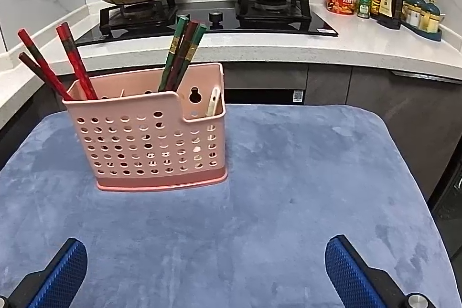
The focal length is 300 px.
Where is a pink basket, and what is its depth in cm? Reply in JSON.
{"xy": [145, 141], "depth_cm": 34.1}
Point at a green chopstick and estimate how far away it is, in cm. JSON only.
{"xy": [182, 22], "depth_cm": 25.2}
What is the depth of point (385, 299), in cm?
6.4
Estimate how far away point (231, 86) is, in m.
0.723
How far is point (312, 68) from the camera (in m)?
0.674
